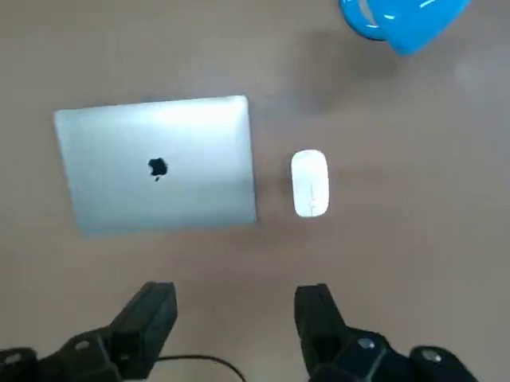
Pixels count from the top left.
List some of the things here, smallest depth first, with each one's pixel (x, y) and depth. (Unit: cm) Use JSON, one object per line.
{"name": "blue mug", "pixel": [408, 25], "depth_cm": 22.1}
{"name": "silver laptop", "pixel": [179, 164], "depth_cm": 50.0}
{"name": "white computer mouse", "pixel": [308, 167], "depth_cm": 50.2}

